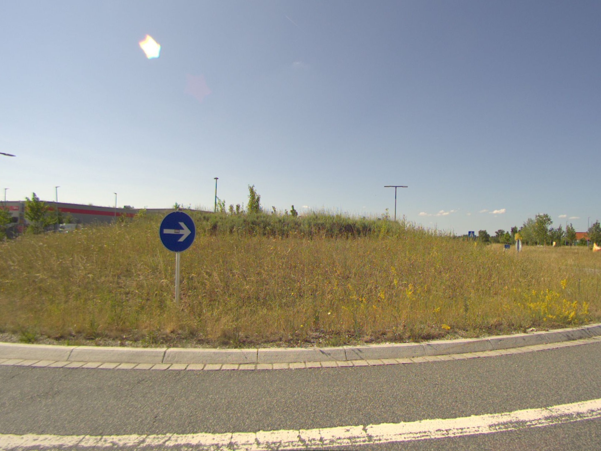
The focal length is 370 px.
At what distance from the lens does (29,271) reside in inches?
330

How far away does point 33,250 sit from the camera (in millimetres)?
10020

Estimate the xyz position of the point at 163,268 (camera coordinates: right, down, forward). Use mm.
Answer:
(-2775, 843, 7690)

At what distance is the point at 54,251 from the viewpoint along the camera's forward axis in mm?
9452

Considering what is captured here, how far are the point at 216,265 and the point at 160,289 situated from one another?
3.74 ft

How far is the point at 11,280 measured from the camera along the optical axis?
6.81 metres

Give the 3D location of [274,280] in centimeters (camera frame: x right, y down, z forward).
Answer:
(-51, 105, 736)

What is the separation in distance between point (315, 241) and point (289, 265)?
8.50 ft

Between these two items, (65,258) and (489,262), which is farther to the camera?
(489,262)

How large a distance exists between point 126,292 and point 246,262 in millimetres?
2337

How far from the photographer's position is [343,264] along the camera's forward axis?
27.5 feet

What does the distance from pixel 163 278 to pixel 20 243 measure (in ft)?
24.4

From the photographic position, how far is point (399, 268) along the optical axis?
8683 mm

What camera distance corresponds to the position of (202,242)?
941cm

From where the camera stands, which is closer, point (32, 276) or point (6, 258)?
point (32, 276)

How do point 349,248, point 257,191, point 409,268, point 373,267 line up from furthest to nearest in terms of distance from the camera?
point 257,191
point 349,248
point 409,268
point 373,267

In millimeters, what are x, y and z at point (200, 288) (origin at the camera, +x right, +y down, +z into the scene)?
(-1698, 1031, 6418)

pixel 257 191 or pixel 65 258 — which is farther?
pixel 257 191

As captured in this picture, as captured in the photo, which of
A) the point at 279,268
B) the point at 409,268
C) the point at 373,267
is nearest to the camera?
the point at 279,268

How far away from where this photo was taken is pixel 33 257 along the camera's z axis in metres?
9.11

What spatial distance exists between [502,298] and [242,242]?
19.9 feet

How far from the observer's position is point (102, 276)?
25.9ft

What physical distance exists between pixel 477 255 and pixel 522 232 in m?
74.1
